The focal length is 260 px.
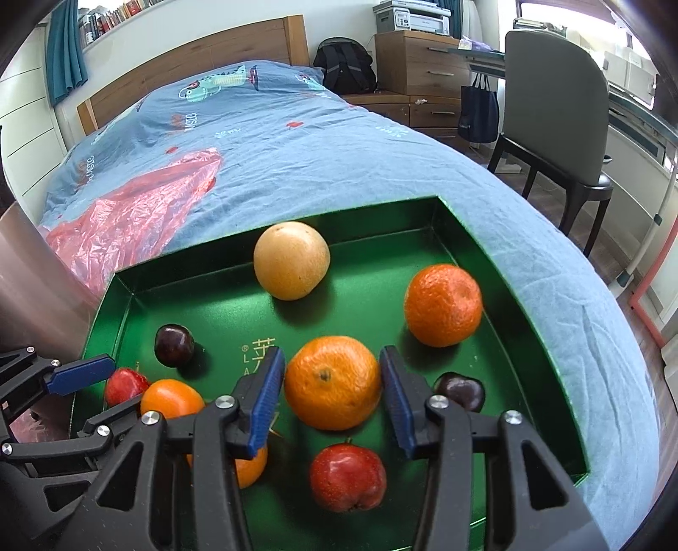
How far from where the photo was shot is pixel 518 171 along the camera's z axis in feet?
4.331

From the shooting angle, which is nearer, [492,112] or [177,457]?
[177,457]

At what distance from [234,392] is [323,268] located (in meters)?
0.098

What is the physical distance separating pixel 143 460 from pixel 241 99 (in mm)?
1189

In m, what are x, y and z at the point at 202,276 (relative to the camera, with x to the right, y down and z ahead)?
(-0.108, -0.007, 0.202)

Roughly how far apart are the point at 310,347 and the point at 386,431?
6.0 centimetres

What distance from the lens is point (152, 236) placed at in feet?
0.772

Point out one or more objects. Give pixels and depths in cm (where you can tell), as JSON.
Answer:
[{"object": "yellow pear-like fruit", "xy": [292, 259], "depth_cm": 15.4}, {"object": "grey chair", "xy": [559, 110]}, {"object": "black backpack", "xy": [345, 63], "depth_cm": 107.5}, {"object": "green tray", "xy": [493, 291], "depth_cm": 13.9}, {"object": "crumpled red plastic bag", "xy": [127, 212], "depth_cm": 31.5}, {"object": "red apple", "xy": [347, 477], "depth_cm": 8.0}]

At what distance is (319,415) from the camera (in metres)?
0.101

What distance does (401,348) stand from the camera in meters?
0.144

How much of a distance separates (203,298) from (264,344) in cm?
7.2

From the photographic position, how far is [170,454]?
6.1cm

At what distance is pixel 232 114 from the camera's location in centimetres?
75.9

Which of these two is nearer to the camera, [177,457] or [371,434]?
[177,457]

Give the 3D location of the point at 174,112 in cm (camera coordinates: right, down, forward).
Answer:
(-63.7, -70.4, 74.7)

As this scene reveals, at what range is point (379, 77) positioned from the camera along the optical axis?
50.27 inches

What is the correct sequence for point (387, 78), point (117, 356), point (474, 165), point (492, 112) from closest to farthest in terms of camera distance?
point (117, 356), point (474, 165), point (492, 112), point (387, 78)

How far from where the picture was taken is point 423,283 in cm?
12.7
